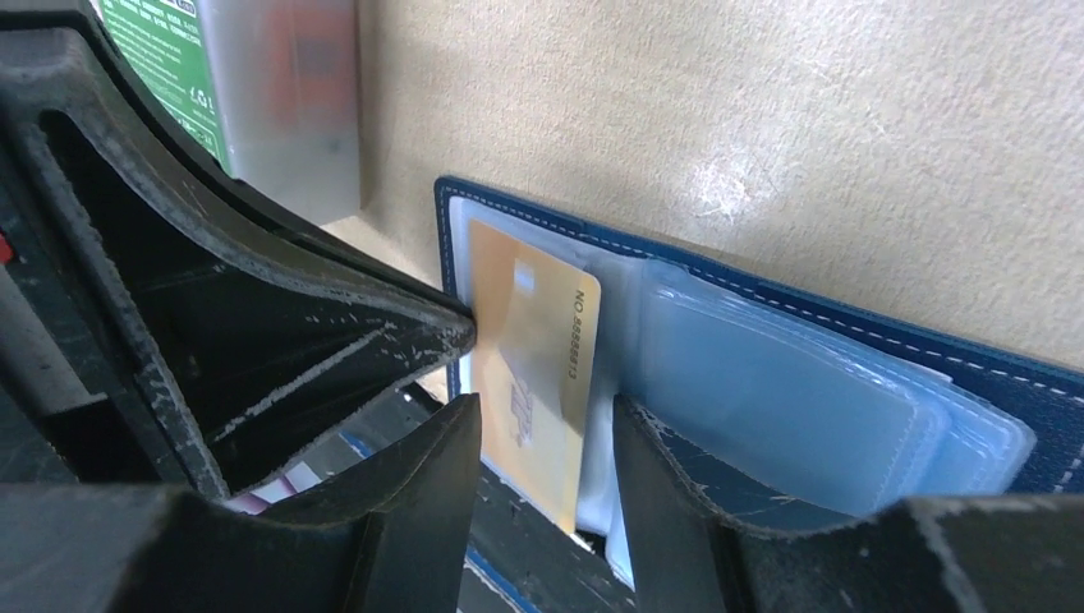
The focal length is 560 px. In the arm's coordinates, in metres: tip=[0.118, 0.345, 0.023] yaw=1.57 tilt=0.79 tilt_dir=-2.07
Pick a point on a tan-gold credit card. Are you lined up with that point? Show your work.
Tan-gold credit card: at (536, 296)
Spot straight below the gripper: (571, 395)
Error right in the image ≈ -0.013 m
Error up in the image ≈ 0.026 m
Image right, in the arm's axes = (cos(yaw), sin(yaw)) = (cos(1.57), sin(1.57)) = (0.001, 1.000)
Image up, in the arm's axes = (-sin(yaw), cos(yaw)) = (-1.000, 0.001)
Move = error right × image right + error up × image up = -0.013 × (0.001, 1.000) + 0.026 × (-1.000, 0.001) = (-0.026, -0.013) m
New position = tip + move = (0.118, 0.345) + (-0.026, -0.013) = (0.092, 0.332) m
Distance to move = √((-0.026)² + (-0.013)²) = 0.029 m
Lined up (within 0.02 m)? 0.029 ≥ 0.02, so no
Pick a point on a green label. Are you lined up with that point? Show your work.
Green label: at (152, 26)
Spot straight below the gripper: (571, 395)
Error right in the image ≈ -0.124 m
Error up in the image ≈ 0.093 m
Image right, in the arm's axes = (cos(yaw), sin(yaw)) = (cos(1.57), sin(1.57)) = (0.001, 1.000)
Image up, in the arm's axes = (-sin(yaw), cos(yaw)) = (-1.000, 0.001)
Move = error right × image right + error up × image up = -0.124 × (0.001, 1.000) + 0.093 × (-1.000, 0.001) = (-0.093, -0.124) m
New position = tip + move = (0.118, 0.345) + (-0.093, -0.124) = (0.025, 0.221) m
Distance to move = √((-0.093)² + (-0.124)²) = 0.155 m
Lined up (within 0.02 m)? 0.155 ≥ 0.02, so no
